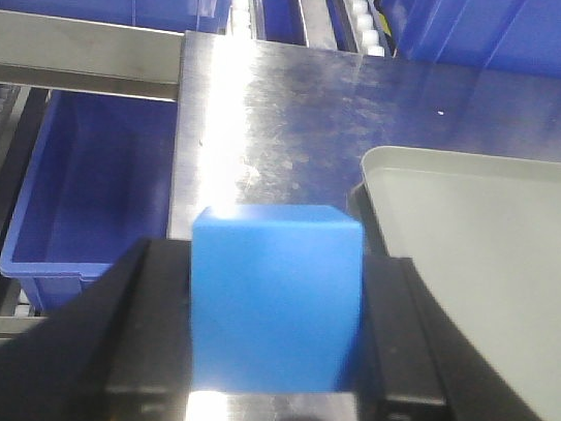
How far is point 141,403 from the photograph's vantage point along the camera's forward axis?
7.8 centimetres

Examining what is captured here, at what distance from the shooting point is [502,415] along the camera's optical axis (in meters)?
0.073

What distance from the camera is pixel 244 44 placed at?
529 millimetres

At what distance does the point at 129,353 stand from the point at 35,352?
0.014 meters

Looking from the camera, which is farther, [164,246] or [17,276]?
[17,276]

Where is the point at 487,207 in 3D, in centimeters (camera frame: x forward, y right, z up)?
(39.1, 15.4, 0.3)

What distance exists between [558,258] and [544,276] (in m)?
0.025

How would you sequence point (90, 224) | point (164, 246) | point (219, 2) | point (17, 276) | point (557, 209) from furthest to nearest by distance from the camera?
point (90, 224), point (17, 276), point (219, 2), point (557, 209), point (164, 246)

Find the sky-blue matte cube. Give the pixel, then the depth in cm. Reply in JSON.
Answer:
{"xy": [276, 279], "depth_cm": 9.7}

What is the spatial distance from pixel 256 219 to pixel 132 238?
946mm

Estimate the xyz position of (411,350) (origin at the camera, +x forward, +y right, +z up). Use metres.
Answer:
(0.087, 0.021, -0.023)

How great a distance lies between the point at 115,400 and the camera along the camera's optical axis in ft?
0.253

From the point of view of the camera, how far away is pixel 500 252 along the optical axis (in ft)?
1.179

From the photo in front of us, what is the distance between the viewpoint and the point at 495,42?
0.563 meters

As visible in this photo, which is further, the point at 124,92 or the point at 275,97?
the point at 124,92

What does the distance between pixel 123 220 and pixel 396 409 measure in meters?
0.997

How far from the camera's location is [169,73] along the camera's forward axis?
580 mm

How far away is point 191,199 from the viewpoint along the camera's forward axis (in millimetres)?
362
